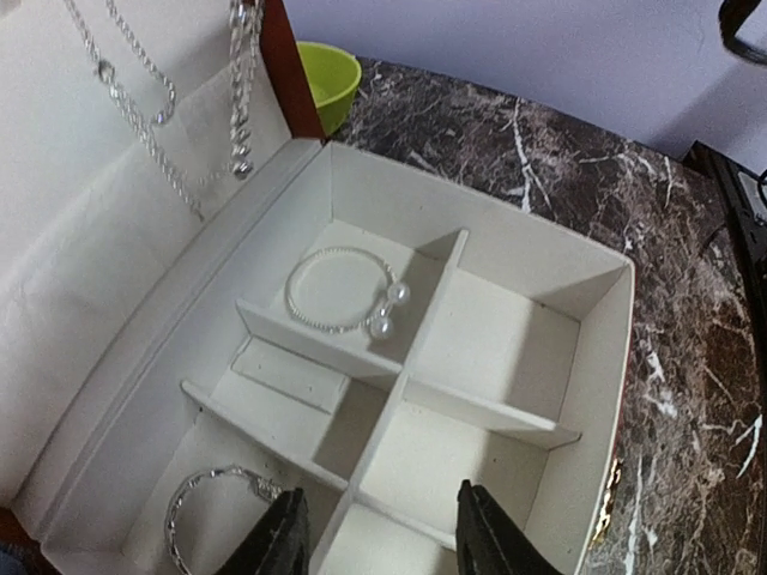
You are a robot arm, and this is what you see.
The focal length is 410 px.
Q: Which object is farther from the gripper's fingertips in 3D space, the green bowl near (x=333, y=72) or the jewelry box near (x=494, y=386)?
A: green bowl
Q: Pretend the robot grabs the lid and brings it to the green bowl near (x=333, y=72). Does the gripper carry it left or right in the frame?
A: right
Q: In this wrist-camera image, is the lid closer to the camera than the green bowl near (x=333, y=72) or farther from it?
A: closer
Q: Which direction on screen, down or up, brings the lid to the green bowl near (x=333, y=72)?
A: up
